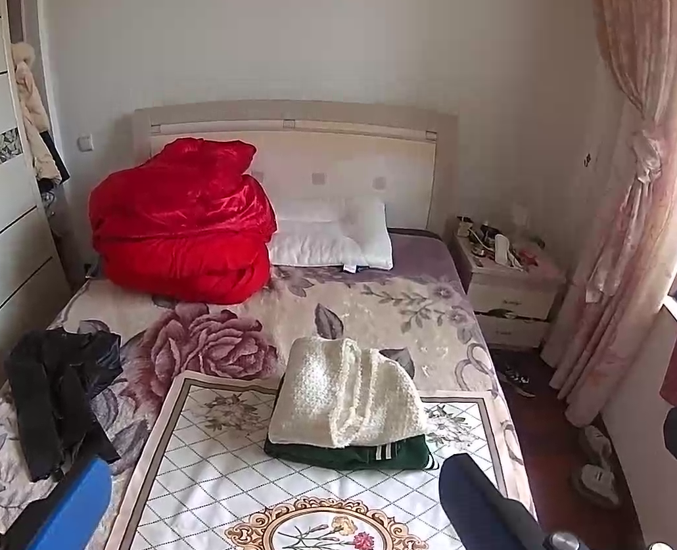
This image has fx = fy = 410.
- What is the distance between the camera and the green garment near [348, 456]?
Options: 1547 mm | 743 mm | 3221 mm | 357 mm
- 743 mm
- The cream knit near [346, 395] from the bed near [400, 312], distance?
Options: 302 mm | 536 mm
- 536 mm
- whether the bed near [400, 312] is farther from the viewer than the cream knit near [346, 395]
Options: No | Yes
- Yes
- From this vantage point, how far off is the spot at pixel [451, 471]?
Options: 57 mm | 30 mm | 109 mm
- 109 mm
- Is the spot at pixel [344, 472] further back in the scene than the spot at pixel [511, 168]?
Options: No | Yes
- No
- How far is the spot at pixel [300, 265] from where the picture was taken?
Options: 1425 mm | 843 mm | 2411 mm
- 1425 mm
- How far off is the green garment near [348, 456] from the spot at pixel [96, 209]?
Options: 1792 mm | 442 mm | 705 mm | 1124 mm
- 1124 mm
